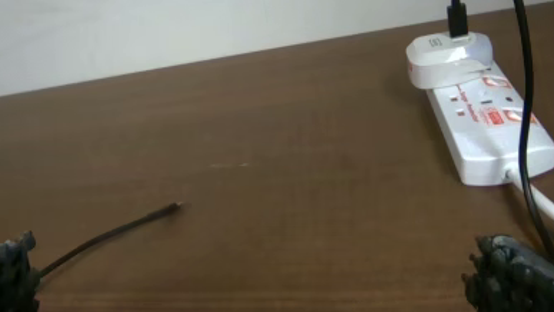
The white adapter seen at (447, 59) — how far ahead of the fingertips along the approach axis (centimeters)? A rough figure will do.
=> Approx. 30cm.
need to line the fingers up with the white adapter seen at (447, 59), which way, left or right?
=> My answer: right.
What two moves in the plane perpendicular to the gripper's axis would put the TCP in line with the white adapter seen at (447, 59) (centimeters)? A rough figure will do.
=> Go 16cm right and 6cm down.
